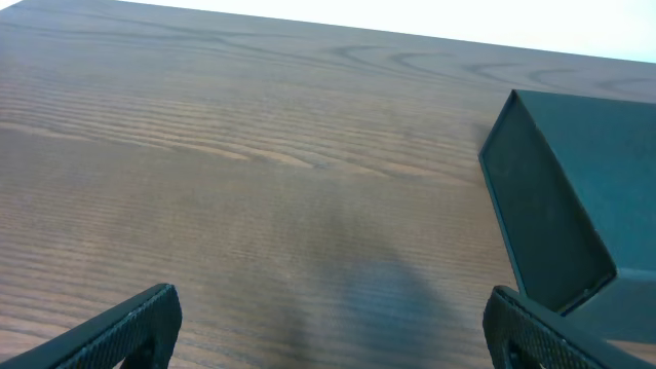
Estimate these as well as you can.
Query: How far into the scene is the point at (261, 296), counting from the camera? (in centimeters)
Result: Roughly 23.0 centimeters.
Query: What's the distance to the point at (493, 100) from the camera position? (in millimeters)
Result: It's about 430 millimeters away.
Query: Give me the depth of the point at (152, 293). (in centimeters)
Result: Maybe 8.6 centimeters.
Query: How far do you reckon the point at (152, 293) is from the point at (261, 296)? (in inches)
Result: Roughly 6.0 inches.
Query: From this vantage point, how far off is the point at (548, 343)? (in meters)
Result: I'd estimate 0.067 meters.
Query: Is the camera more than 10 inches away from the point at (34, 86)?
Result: yes
